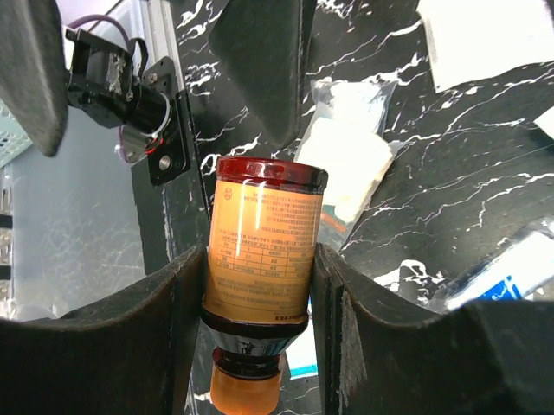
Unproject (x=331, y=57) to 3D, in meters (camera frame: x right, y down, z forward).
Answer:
(0.059, -0.168, 0.372)

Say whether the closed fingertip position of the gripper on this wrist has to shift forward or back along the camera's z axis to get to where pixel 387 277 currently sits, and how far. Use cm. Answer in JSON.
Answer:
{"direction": "forward", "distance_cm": 15.2}

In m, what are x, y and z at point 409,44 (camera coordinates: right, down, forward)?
(0.129, -0.162, 0.329)

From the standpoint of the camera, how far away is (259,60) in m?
0.15

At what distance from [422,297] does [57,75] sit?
28.9cm

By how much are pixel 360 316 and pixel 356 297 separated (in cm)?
1.5

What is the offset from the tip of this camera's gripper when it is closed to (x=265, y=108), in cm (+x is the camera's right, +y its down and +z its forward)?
(0.3, -6.3, 0.4)

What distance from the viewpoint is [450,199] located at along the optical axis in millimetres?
287

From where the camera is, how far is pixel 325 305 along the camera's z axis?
0.10 meters

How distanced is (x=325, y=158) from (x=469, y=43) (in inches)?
6.16

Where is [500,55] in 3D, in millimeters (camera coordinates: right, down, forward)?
(186, -130, 281)

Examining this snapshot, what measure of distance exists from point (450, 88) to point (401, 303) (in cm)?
28.8

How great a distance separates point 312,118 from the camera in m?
0.32

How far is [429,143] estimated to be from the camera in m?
0.30

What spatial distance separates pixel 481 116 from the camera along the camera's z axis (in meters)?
0.29

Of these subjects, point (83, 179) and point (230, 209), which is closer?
point (230, 209)

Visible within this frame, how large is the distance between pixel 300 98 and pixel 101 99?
12.63 inches

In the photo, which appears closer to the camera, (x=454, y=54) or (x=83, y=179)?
(x=454, y=54)

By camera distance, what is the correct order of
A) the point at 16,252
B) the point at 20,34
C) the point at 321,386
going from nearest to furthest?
the point at 20,34
the point at 321,386
the point at 16,252

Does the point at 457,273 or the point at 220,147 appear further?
the point at 220,147

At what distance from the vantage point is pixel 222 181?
0.409ft

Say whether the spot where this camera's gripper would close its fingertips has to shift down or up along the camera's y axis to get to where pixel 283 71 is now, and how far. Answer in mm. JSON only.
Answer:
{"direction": "up", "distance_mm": 76}

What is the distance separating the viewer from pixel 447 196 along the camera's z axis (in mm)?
288

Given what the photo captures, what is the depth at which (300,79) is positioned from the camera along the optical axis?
0.466 feet

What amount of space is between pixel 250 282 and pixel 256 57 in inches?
3.92

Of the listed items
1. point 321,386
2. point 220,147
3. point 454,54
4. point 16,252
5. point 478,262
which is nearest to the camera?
point 321,386

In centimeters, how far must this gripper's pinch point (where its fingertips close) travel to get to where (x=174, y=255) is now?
31.6
